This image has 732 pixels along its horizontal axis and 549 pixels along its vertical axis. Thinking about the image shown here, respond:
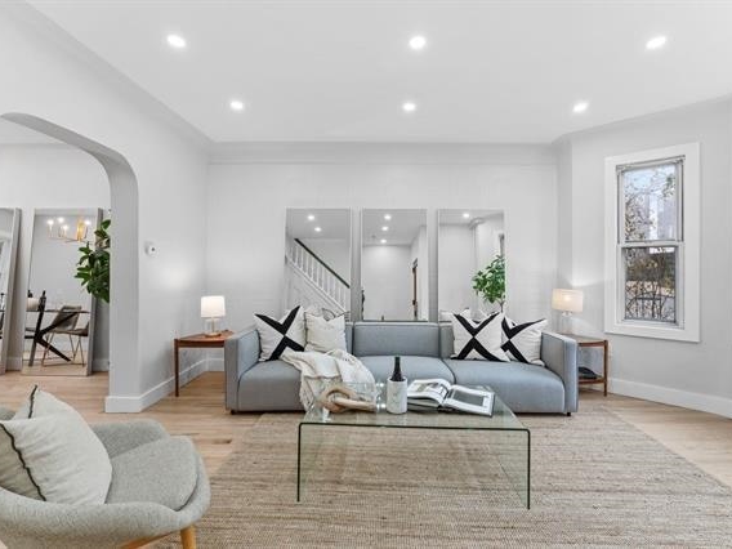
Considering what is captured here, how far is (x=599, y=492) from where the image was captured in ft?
7.19

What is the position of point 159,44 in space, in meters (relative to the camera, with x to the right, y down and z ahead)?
(-1.33, -1.48, 2.61)

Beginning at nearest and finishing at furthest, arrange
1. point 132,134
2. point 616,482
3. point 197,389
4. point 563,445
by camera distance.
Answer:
1. point 616,482
2. point 563,445
3. point 132,134
4. point 197,389

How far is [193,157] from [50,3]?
2178 mm

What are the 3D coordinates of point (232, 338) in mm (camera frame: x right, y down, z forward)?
(-1134, 544, 3445)

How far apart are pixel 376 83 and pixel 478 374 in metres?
2.49

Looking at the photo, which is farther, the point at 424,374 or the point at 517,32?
the point at 424,374

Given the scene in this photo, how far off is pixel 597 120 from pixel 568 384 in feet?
8.17

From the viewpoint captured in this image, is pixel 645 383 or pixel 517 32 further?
pixel 645 383

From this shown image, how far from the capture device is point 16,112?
2334mm

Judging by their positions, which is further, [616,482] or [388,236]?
[388,236]

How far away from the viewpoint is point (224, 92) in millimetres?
3299

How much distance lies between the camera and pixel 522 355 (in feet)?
12.2

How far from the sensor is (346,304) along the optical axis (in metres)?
4.55

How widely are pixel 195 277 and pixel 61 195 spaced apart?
2073 millimetres

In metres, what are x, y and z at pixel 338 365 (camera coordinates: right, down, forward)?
(-0.23, 0.76, 3.35)

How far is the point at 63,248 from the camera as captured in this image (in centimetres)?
484

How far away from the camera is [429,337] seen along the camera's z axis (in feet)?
13.4

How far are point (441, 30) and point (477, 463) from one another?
2678 millimetres

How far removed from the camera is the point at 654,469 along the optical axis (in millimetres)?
2438

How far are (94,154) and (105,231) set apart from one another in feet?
5.50

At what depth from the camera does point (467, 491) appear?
7.21 ft

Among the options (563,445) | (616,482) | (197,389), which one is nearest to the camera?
(616,482)
